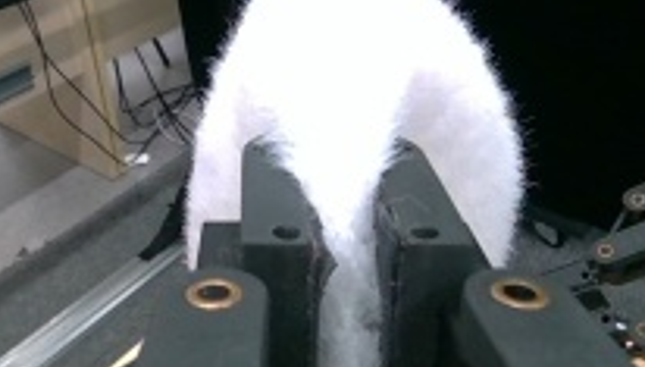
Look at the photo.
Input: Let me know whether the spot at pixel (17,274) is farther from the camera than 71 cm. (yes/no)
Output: Yes.
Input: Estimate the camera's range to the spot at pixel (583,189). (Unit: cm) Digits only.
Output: 151.1
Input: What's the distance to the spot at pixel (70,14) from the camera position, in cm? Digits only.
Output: 151.2
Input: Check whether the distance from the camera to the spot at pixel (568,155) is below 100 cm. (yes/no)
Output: No.
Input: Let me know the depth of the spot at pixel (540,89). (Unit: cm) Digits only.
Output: 144.0
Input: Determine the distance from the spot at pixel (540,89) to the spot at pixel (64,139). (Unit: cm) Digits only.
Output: 121.6
